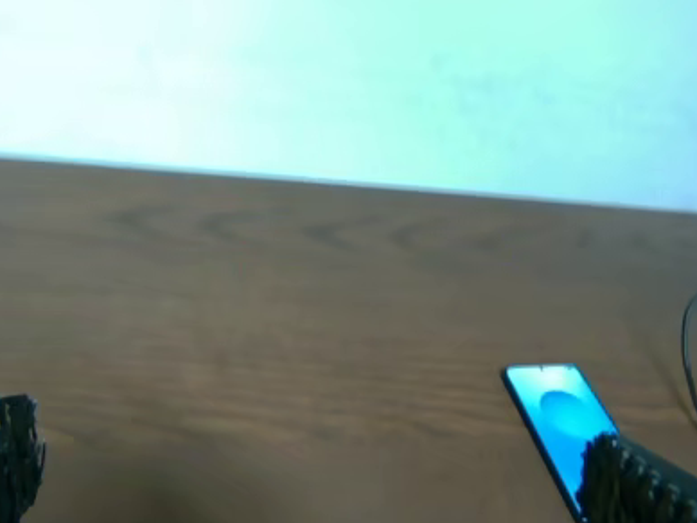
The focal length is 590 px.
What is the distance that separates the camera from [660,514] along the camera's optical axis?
7.9 cm

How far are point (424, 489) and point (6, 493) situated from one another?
361 mm

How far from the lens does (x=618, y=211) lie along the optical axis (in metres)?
0.804

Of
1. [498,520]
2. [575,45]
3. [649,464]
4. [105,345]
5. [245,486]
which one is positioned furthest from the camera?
[575,45]

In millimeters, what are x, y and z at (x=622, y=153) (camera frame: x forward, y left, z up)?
(761, -346, 137)

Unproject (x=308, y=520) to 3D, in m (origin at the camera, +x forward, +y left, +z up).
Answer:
(0.373, 0.027, -0.166)

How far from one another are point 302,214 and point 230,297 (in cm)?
15.5

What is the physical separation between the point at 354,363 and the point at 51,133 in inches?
15.54

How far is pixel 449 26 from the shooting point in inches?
23.75

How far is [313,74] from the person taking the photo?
1.986 feet

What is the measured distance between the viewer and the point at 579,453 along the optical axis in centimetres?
46.1

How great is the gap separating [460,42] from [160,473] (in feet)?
1.649

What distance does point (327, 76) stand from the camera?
609mm

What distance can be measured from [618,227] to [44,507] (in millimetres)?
707

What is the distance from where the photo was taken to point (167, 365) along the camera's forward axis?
17.24 inches

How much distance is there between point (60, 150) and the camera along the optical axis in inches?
23.54

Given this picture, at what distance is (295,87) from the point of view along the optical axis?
610 millimetres

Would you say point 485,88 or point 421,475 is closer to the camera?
point 421,475

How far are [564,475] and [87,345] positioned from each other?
37.1cm

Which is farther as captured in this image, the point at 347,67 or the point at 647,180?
the point at 647,180

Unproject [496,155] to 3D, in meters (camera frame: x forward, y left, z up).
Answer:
(0.720, -0.178, 0.129)

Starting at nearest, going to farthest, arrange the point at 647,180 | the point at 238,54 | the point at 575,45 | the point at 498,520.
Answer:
1. the point at 498,520
2. the point at 238,54
3. the point at 575,45
4. the point at 647,180

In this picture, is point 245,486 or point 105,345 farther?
point 105,345
